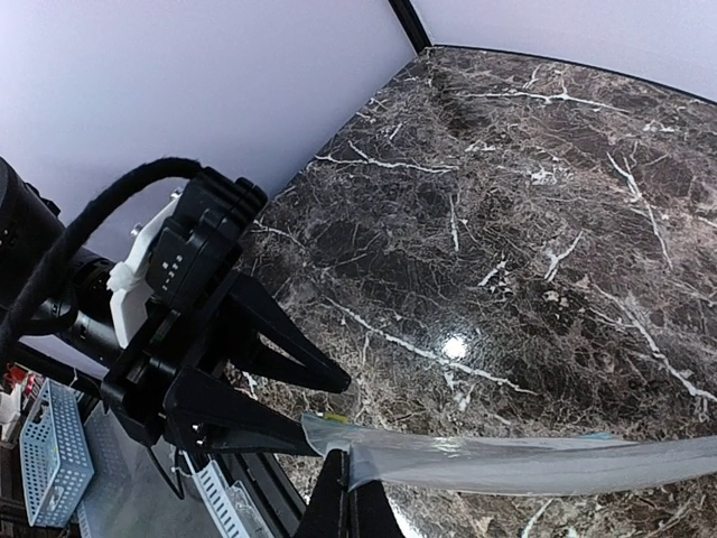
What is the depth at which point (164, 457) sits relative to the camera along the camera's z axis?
489 mm

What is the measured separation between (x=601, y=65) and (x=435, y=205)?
37.6 cm

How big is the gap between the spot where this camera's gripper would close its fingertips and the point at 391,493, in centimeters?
28.5

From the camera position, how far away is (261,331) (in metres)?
0.188

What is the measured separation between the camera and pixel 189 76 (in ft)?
1.755

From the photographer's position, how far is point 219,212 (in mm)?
112

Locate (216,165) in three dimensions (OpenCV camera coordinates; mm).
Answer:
(-231, -184, 633)

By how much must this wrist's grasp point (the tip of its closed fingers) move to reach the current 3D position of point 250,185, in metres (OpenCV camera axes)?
(-0.033, -0.080, 0.030)

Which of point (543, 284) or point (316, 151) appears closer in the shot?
point (543, 284)

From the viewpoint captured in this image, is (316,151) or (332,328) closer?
(332,328)

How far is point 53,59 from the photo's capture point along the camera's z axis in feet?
1.286

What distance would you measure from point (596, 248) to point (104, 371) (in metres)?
0.856

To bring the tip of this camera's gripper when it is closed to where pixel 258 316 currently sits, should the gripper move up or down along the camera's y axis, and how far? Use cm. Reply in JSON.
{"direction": "up", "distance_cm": 2.9}

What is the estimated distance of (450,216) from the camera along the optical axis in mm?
457

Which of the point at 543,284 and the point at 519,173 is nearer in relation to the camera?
the point at 543,284

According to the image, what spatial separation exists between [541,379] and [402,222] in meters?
0.265

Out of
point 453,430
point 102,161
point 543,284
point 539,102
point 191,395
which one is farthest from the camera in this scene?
point 102,161

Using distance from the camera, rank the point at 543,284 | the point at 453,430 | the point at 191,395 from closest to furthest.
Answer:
the point at 191,395 → the point at 453,430 → the point at 543,284

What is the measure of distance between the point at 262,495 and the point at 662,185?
582 mm

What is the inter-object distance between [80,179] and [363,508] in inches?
25.24

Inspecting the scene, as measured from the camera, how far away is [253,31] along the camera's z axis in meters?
0.557

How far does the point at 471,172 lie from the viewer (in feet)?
1.560

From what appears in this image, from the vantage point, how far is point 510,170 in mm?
442

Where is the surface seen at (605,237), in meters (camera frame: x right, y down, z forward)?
(0.268, -0.034, 0.338)

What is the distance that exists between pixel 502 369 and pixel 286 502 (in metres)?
0.271

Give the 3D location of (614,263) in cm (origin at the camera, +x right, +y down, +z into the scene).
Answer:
(26.6, -0.6, 32.0)

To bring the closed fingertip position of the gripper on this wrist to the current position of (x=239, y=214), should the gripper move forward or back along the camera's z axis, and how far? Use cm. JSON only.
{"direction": "forward", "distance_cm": 2.1}
